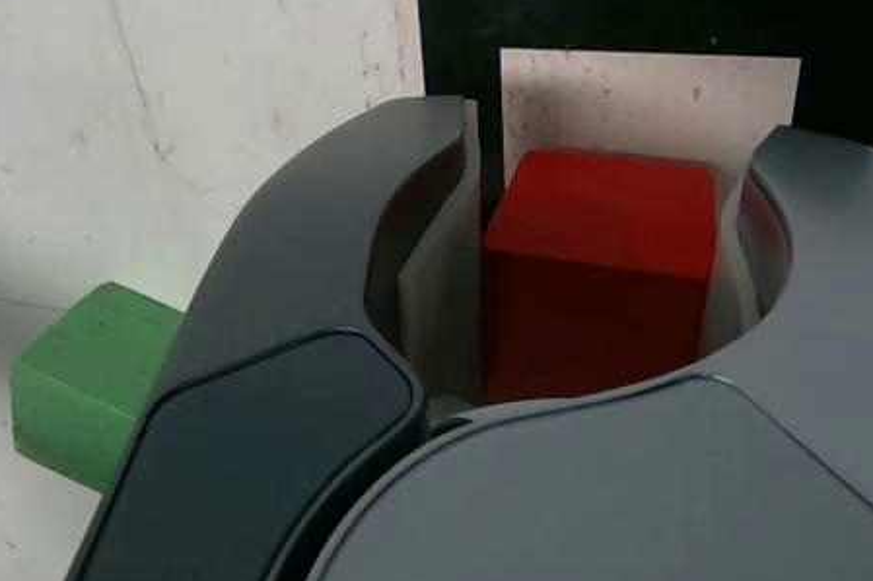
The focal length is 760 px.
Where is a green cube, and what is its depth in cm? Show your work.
Pixel: (98, 381)
Edge pixels: (45, 467), (121, 286)
Apparent size = sqrt((121 - 45)^2 + (467 - 286)^2) = 196 px
Physical size: about 5.5 cm
Distance from the camera = focal length * physical size / apparent size = 760 * 5.5 / 196 = 21.3 cm
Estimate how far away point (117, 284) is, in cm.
23.3
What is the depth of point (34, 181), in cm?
22.3
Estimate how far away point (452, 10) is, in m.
0.16
